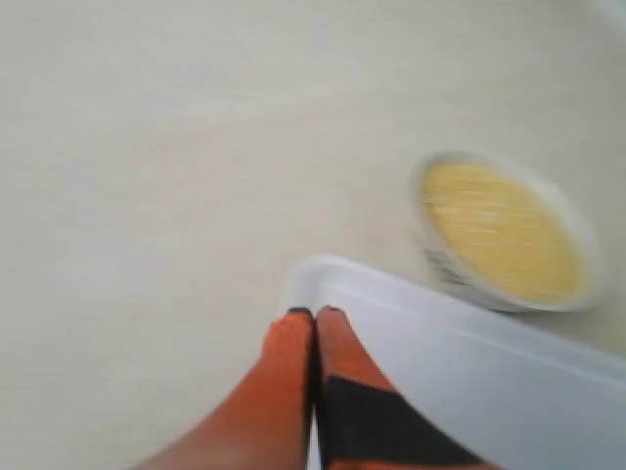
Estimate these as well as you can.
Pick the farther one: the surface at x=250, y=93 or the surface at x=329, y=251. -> the surface at x=250, y=93
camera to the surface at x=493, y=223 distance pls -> around 32.6cm
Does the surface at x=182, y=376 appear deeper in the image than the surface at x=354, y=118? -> no
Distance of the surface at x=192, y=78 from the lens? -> around 39.5cm
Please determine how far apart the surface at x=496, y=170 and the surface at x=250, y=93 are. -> around 20.4cm
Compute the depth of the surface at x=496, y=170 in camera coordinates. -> around 35.1cm
